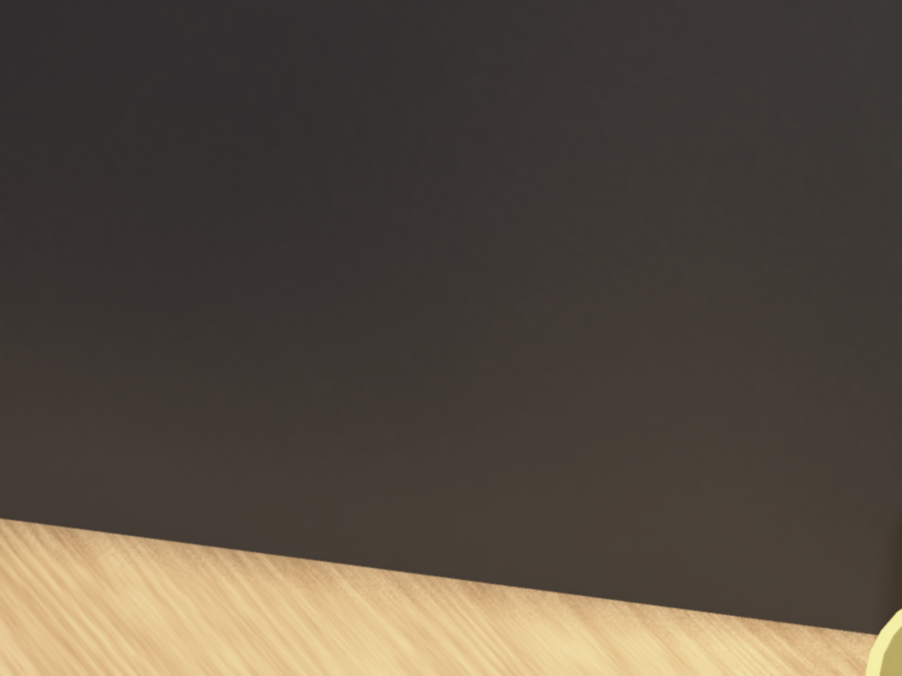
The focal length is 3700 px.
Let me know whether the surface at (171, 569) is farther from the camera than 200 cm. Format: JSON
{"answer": false}
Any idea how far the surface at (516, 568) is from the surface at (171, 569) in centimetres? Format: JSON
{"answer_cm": 9.6}
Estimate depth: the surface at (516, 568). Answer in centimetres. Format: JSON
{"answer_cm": 101.3}
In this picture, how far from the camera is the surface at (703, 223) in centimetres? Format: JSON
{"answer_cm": 93.3}
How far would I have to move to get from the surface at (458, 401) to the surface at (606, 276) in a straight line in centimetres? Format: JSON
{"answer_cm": 6.0}
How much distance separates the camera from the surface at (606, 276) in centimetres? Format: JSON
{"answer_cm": 94.9}
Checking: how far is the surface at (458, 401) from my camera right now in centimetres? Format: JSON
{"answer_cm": 98.3}
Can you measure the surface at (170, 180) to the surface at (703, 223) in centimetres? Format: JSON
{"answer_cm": 13.9}
